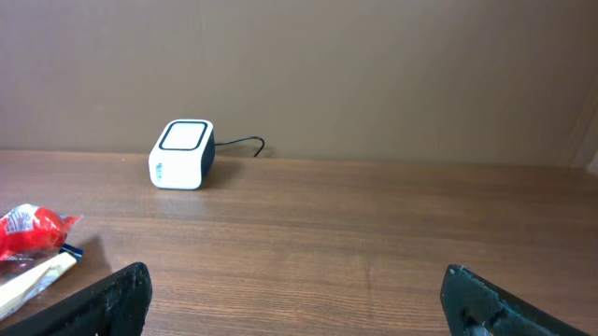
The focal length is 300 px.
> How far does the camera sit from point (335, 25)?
20.9 inches
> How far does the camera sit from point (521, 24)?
20.0 inches
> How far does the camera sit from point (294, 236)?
15.9 inches
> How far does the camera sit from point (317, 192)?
20.0 inches
